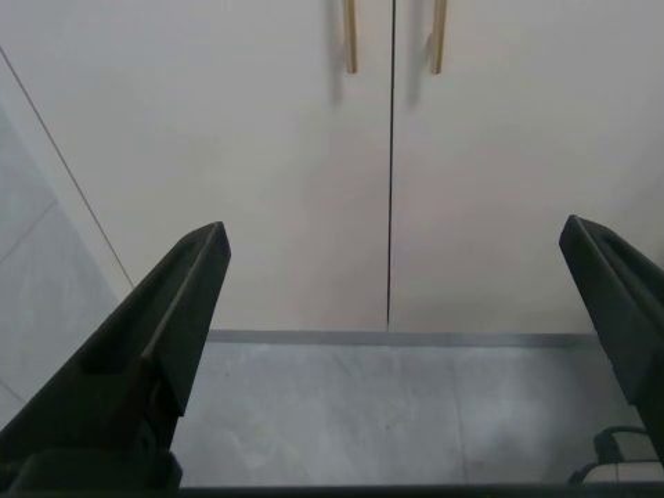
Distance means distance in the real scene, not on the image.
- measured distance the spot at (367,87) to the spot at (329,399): 59.3 cm
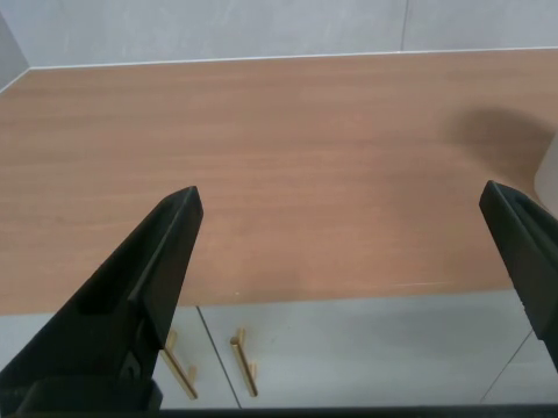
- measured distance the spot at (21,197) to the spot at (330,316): 42.2 cm
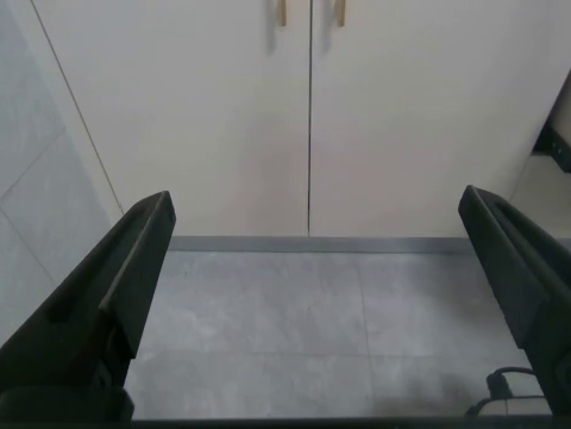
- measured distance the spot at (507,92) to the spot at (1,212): 82.1 cm
